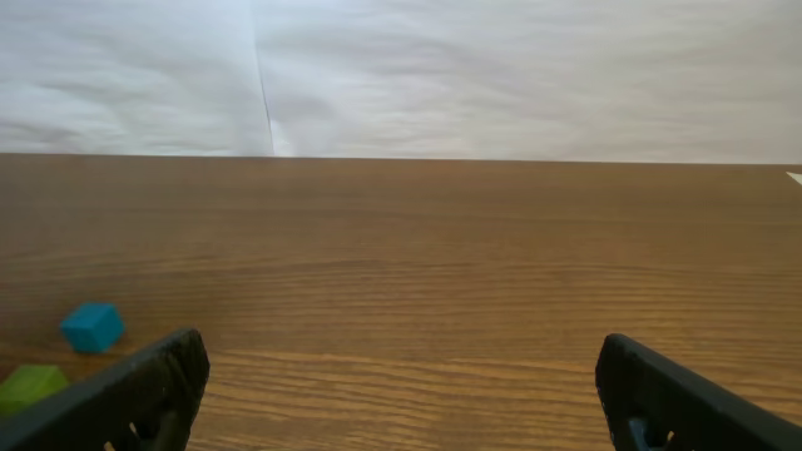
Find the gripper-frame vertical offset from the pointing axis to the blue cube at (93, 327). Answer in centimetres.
down: 13.9 centimeters
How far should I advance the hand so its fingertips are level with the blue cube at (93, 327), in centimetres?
~16.1 centimeters
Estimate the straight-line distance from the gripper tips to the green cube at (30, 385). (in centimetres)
~29.4 centimeters
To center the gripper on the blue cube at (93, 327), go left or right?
left
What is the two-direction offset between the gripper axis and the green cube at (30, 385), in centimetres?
left: 23.8 centimeters, then down: 13.8 centimeters
